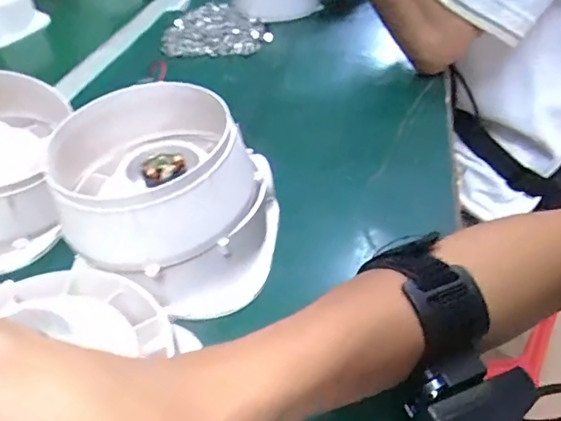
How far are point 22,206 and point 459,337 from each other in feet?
0.874

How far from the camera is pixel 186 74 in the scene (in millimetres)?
596

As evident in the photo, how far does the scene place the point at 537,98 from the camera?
577 millimetres

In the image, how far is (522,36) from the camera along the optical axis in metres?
0.490

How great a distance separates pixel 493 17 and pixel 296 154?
239 mm

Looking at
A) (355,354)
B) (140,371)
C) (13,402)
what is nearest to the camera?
(13,402)

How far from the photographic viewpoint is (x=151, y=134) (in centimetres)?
36.6

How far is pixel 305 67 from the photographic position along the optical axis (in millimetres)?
585

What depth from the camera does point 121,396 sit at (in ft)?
0.442

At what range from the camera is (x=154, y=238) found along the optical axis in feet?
0.884

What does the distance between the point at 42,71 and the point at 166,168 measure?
55.8cm

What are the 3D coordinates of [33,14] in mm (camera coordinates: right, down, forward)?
(-382, -302, 758)

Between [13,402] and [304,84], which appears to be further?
[304,84]

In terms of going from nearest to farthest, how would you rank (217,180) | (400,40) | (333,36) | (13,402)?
(13,402) → (217,180) → (400,40) → (333,36)

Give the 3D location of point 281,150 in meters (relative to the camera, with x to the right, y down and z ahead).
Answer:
(0.001, -0.069, 0.559)

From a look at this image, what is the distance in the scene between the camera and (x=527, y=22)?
482mm

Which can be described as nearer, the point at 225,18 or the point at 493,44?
the point at 493,44

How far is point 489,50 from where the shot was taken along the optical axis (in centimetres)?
50.4

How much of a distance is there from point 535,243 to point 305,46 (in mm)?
444

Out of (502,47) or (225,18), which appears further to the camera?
(225,18)

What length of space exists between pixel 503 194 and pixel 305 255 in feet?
0.972

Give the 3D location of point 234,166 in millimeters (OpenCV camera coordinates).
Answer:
(-28, -27, 299)

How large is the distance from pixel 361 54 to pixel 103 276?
44.4cm
